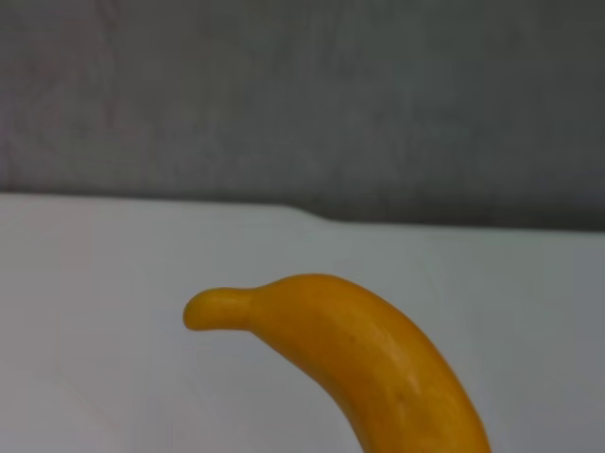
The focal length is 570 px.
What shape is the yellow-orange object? It is curved like a banana, with a narrow, rounded tip.
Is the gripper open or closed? Can't tell, no gripper is visible
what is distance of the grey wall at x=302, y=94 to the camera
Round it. Depth: 47 centimetres.
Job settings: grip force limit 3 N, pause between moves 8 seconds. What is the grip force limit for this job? The grip force limit is 3 N.
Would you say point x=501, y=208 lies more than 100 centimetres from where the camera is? No.
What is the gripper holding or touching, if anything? Can't tell, the gripper isn't in view
